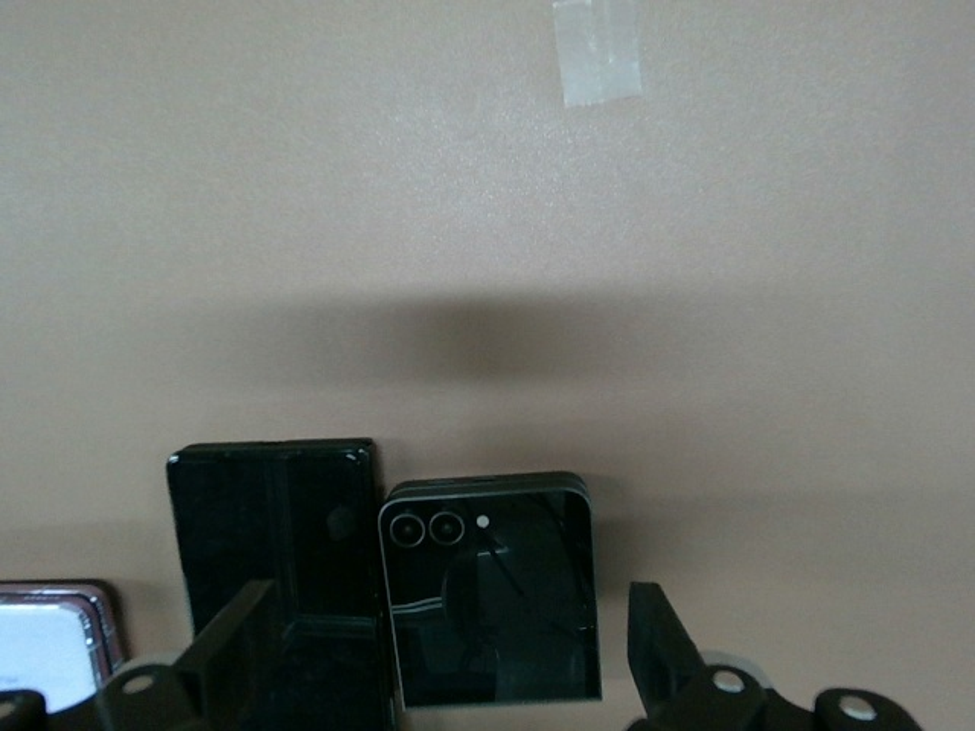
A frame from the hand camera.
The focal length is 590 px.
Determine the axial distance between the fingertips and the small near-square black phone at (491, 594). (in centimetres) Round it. 4 cm
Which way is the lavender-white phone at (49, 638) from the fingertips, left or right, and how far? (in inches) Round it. Left by 6 in
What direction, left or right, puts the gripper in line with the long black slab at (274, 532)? Left
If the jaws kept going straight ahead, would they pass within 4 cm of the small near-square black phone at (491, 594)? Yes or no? Yes
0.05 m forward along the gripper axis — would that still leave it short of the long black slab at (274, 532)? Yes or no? No
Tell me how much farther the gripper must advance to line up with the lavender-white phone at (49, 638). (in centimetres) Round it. 4 cm
